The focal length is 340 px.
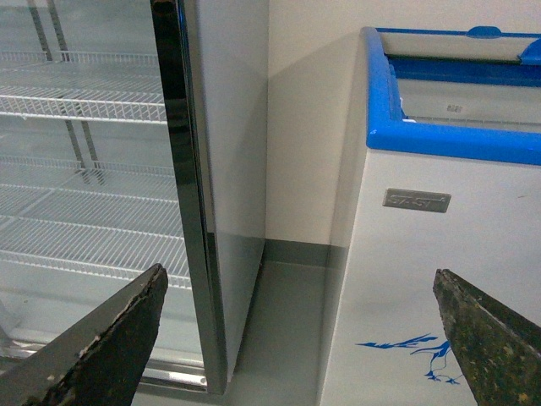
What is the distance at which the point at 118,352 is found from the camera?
7.4 centimetres

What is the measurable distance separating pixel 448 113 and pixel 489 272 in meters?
0.416

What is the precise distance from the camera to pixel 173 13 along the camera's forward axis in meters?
0.333

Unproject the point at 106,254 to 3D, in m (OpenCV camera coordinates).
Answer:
(-0.339, 0.096, 0.693)

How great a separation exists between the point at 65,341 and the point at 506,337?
93 mm

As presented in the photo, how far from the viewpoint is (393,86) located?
1.460 ft

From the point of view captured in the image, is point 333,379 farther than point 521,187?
Yes

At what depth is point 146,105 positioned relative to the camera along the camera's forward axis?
1.497ft

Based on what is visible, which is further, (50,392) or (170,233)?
(170,233)

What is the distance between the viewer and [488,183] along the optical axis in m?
0.355

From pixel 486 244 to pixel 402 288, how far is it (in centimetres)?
11.6

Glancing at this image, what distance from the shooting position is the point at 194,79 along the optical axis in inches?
15.00

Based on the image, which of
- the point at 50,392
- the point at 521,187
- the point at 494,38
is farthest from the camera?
the point at 494,38

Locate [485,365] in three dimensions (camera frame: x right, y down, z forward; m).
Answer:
(0.051, 0.037, 0.079)

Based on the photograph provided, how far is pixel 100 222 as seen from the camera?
77.2 centimetres

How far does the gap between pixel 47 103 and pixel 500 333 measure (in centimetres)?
59.7

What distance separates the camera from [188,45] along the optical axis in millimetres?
358
